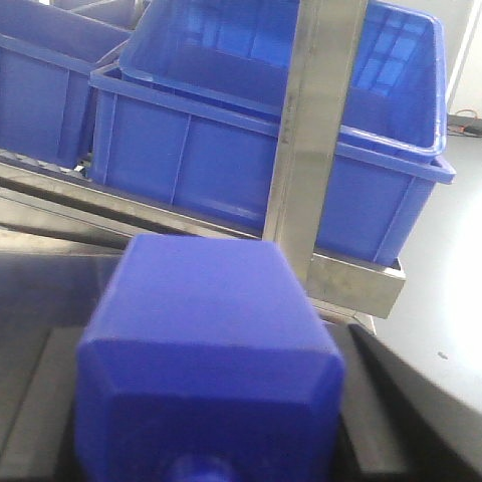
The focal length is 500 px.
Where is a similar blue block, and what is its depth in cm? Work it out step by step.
Position in the image: (210, 362)
Opposite edges: (77, 358), (340, 358)
Span in pixels = 340 - 77 = 263 px
True span ≈ 3.9 cm
Distance = focal length · true span / span in pixels = 500 · 3.9 / 263 = 7.4 cm
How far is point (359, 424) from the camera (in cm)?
8.0
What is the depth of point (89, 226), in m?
0.670
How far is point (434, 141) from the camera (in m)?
0.627
